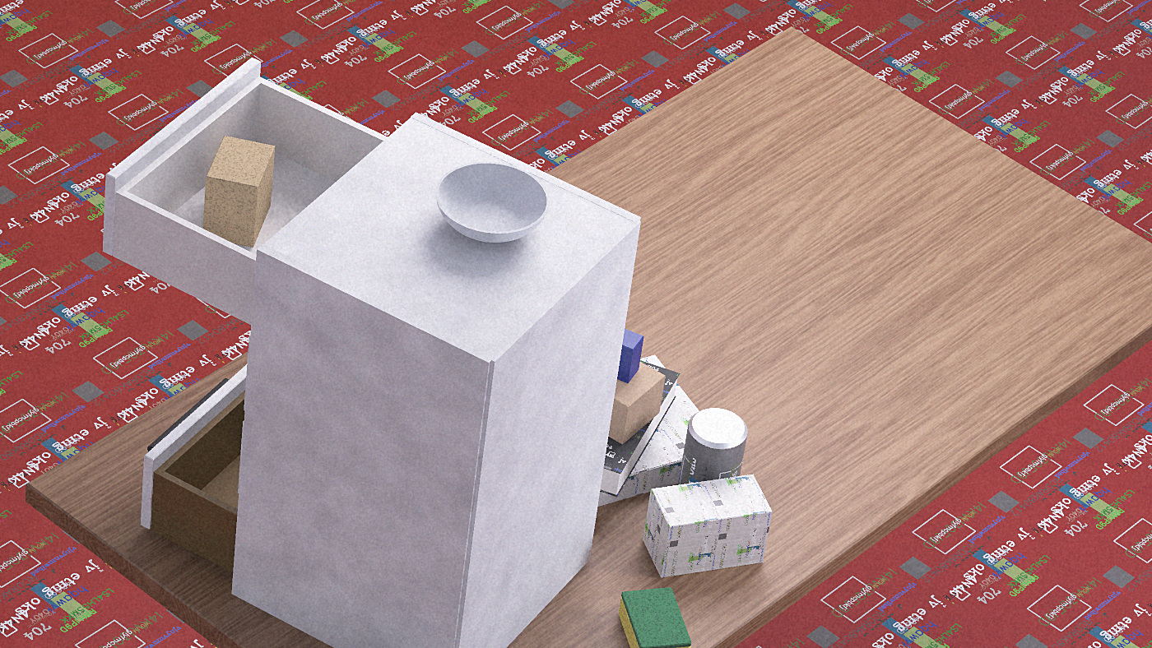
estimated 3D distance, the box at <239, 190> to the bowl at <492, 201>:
0.3 m.
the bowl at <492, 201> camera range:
4.1 m.
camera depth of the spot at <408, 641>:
4.2 m.
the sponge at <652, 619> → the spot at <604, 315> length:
0.4 m.
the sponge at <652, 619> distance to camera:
4.3 m.
